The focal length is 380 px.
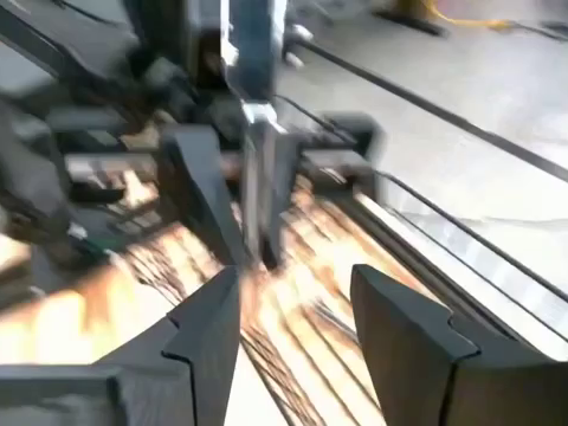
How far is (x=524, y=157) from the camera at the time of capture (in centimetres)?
180.5

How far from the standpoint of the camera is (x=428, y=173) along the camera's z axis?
183.5 cm

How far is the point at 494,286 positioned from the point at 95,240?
1.698 feet

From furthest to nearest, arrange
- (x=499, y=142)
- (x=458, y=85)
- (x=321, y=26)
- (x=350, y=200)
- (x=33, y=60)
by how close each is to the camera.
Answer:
1. (x=321, y=26)
2. (x=458, y=85)
3. (x=499, y=142)
4. (x=350, y=200)
5. (x=33, y=60)

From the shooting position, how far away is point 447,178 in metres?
1.796

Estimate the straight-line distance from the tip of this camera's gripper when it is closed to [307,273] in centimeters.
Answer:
38.1

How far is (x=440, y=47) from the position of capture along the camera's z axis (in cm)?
267.6

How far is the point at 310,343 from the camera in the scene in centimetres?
42.1

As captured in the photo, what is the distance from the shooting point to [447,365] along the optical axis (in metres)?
0.061

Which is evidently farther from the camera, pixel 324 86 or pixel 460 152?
pixel 324 86

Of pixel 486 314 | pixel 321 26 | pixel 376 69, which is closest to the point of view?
pixel 486 314

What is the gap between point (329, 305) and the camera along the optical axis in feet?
1.478

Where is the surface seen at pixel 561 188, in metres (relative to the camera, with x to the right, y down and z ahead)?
(1.162, -0.101, 1.649)

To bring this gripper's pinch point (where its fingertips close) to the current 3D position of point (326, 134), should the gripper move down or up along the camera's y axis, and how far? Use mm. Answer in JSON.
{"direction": "up", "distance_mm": 68}

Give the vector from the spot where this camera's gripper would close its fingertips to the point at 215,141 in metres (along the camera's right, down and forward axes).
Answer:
(-0.040, -0.055, 0.086)

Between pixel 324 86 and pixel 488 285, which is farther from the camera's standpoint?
pixel 324 86

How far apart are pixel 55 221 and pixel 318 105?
6.859 feet

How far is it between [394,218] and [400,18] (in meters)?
3.091

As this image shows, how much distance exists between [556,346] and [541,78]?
2.399 m

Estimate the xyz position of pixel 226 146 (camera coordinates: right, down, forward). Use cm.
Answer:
(-3.2, -3.7, 21.1)

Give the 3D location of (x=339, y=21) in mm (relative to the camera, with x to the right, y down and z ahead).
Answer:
(466, -1633, 3280)

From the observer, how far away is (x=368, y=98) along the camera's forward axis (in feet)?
7.725

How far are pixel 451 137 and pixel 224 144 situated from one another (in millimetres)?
2012

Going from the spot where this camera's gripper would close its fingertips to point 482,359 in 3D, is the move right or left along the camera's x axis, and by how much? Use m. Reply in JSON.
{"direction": "right", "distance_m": 0.025}

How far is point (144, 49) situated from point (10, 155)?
0.276 meters

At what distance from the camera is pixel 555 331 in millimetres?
385

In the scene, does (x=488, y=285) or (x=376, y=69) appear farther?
(x=376, y=69)
